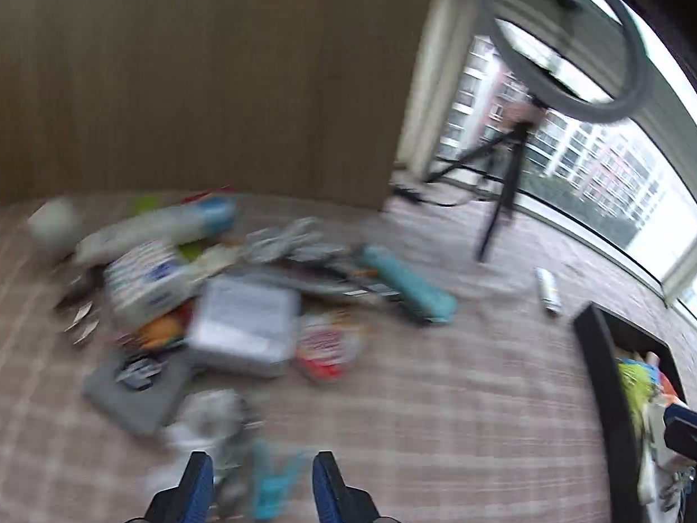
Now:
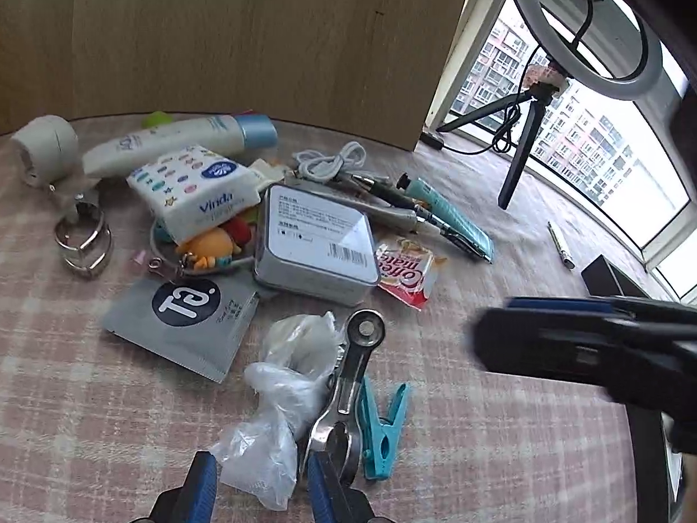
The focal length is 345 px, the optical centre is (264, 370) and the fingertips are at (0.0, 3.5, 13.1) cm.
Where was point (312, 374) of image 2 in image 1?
[212, 436]
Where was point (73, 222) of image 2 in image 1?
[71, 300]
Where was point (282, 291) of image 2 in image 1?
[209, 367]
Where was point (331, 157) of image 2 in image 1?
[282, 236]
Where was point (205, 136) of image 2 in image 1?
[171, 228]
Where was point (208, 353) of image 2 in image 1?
[150, 413]
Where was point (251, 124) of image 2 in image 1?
[211, 212]
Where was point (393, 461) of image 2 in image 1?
[277, 509]
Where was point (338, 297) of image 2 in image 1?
[255, 371]
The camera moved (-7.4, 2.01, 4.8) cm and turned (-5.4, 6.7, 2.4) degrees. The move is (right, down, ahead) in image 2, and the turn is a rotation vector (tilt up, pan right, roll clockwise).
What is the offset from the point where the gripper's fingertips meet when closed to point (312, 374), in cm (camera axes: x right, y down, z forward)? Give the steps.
In image 1: (212, 436)
Lens distortion: small
Without the rotation = (212, 436) rotated by (5.4, -6.7, -2.4) degrees = (173, 407)
Disparity in x = 173 − 312 = -139 px
Pixels from centre = 173 − 264 = -91 px
Depth = (focal length × move right − pixels from centre × move ahead) / disparity = (345 × (-7.4) − (-91) × 4.8) / (-139) = (-2553 − (-436.8)) / (-139) = -2116.2 / (-139) = 15.2 cm
Right of the camera = (x − centre x) × depth / focal length = (312 − 264) × 15.2 / 345 = 2.1 cm
Down from the camera = (y − centre y) × depth / focal length = (374 − 370) × 15.2 / 345 = 0.2 cm
Offset = (right, down, depth) − fingertips = (2.1, 0.2, 15.2) − (0.0, 3.5, 13.1) = (2.1, -3.3, 2.1) cm
Would the fingertips close on that exact spot? no
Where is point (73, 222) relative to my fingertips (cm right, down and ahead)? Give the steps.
In image 1: (71, 300)
Lens distortion: noticeable, but triangulation still works here
Without the rotation = (71, 300) rotated by (5.4, -6.7, -2.4) degrees = (4, 268)
Disparity in x = 4 − 73 = -69 px
Pixels from centre = 4 − 264 = -260 px
Depth = (focal length × move right − pixels from centre × move ahead) / disparity = (345 × (-7.4) − (-260) × 4.8) / (-69) = (-2553 − (-1248)) / (-69) = -1305 / (-69) = 18.9 cm
Right of the camera ≈ -12.9 cm
Down from the camera ≈ -10.0 cm
Offset = (right, down, depth) − fingertips = (-12.9, -10.0, 18.9) − (0.0, 3.5, 13.1) = (-12.9, -13.5, 5.8) cm
Would the fingertips close on that exact spot? no
